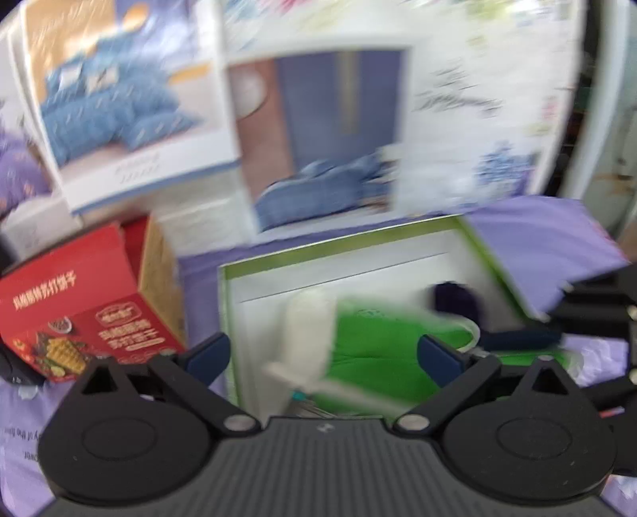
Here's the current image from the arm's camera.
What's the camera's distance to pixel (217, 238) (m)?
0.359 m

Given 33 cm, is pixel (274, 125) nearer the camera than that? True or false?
true

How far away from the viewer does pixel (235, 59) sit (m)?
0.201 m

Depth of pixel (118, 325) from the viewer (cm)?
23.0 cm

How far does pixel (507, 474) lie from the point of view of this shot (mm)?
38 mm

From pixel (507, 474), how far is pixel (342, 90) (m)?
0.286 m

